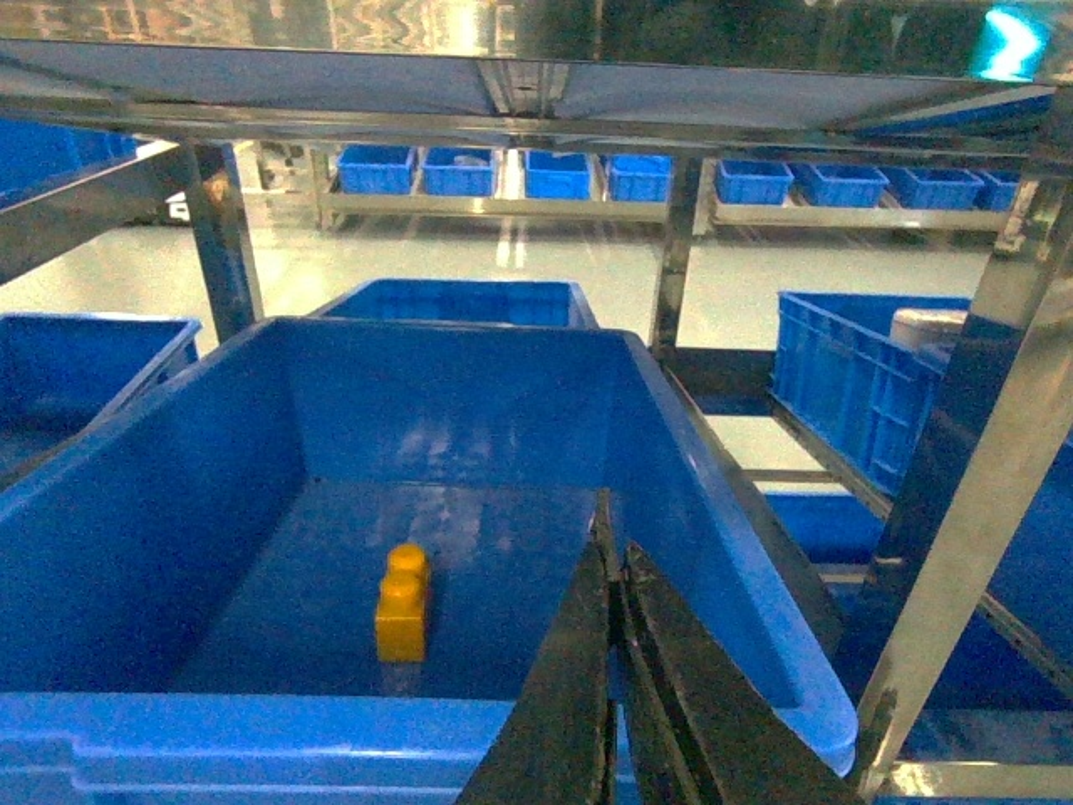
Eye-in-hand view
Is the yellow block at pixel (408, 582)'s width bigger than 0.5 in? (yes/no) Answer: Yes
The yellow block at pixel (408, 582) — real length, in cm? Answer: 8.0
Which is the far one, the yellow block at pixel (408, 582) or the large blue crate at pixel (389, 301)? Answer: large blue crate
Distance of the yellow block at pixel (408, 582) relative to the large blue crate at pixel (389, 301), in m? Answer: 0.719
